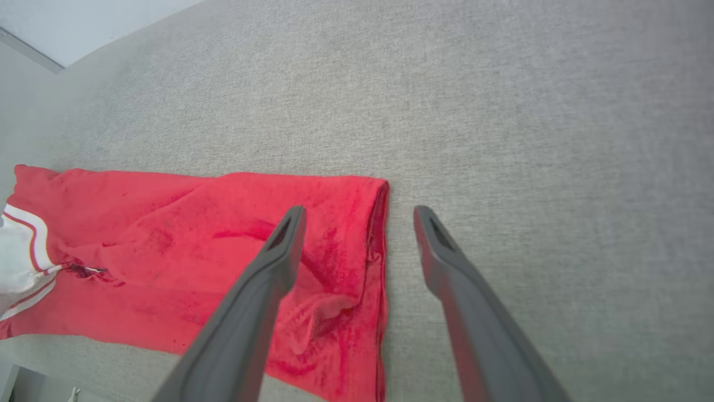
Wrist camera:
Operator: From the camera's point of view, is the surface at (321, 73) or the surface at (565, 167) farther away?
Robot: The surface at (321, 73).
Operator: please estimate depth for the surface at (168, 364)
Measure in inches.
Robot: 7.8 in.
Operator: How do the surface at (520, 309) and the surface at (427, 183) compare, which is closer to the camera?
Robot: The surface at (520, 309).
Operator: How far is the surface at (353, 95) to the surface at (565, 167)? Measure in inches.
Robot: 5.6 in.
